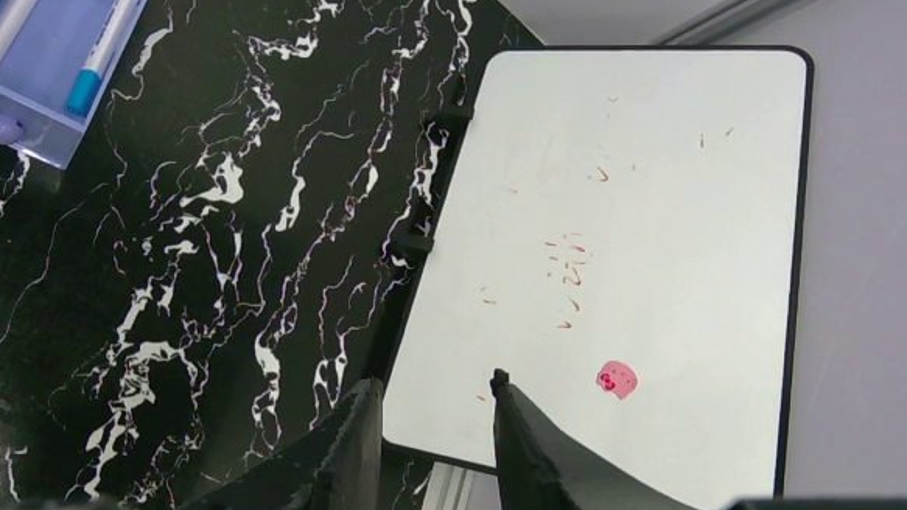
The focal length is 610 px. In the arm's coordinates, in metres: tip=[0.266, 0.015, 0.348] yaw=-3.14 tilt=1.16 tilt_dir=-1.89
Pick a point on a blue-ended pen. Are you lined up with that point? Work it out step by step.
Blue-ended pen: at (119, 6)
Spot straight below the gripper: (156, 416)
Offset right in the picture: about -0.051 m
Offset up in the picture: about 0.287 m
Picture right, in the arm's axes = (cos(yaw), sin(yaw)) = (cos(-3.14), sin(-3.14)) = (-1.000, -0.002)
Picture up, in the arm's axes = (-sin(yaw), cos(yaw)) = (0.002, -1.000)
Move = offset right * picture right + offset up * picture up = -0.051 * (-1.000, -0.002) + 0.287 * (0.002, -1.000) = (0.052, -0.287) m
Target = tip + move = (0.266, 0.015) + (0.052, -0.287) = (0.318, -0.272) m
Distance to move = sqrt(0.052^2 + (-0.287)^2) = 0.292 m
Lined up (within 0.02 m)? 0.292 >= 0.02, so no
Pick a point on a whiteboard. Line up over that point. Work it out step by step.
Whiteboard: at (616, 232)
Spot straight below the gripper: (156, 416)
Offset right in the picture: about 0.313 m
Offset up in the picture: about 0.150 m
Picture right, in the arm's axes = (cos(yaw), sin(yaw)) = (cos(-3.14), sin(-3.14)) = (-1.000, -0.002)
Picture up, in the arm's axes = (-sin(yaw), cos(yaw)) = (0.002, -1.000)
Move = offset right * picture right + offset up * picture up = 0.313 * (-1.000, -0.002) + 0.150 * (0.002, -1.000) = (-0.313, -0.151) m
Target = tip + move = (0.266, 0.015) + (-0.313, -0.151) = (-0.047, -0.136) m
Distance to move = sqrt((-0.313)^2 + (-0.151)^2) = 0.348 m
Lined up already (within 0.02 m)? 0.348 >= 0.02, so no
